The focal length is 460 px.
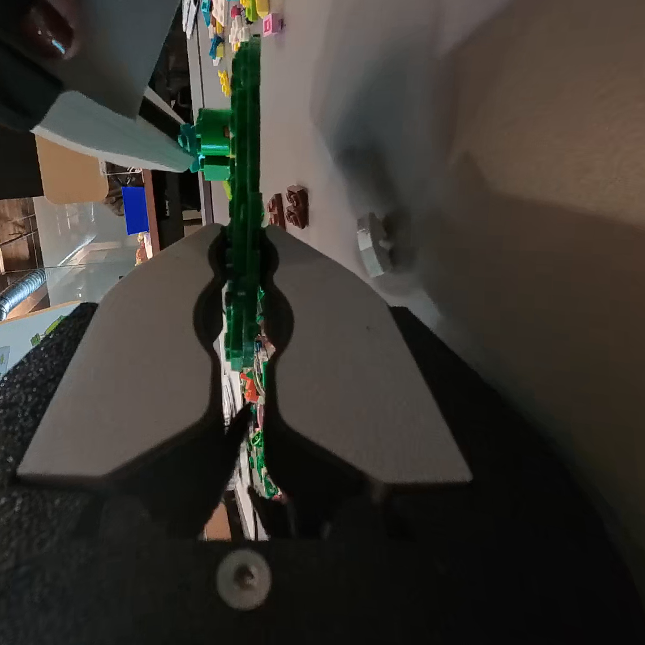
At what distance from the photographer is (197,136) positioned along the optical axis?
0.141 metres

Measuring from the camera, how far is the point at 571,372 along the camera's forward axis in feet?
0.261

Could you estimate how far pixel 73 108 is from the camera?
9.7cm

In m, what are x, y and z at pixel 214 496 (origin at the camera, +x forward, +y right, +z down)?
(0.122, -0.030, 0.043)

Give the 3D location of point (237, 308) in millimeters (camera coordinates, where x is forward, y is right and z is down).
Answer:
(111, -22, -5)

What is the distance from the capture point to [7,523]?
0.055 metres

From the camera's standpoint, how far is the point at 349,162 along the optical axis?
0.141m

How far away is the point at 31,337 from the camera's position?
0.519m

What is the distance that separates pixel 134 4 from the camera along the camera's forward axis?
3.69 inches

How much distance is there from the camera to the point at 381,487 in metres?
0.069

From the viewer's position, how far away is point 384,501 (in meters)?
0.069

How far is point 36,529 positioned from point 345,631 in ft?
0.125

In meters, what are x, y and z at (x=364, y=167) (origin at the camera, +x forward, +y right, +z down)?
(0.132, 0.010, -0.046)
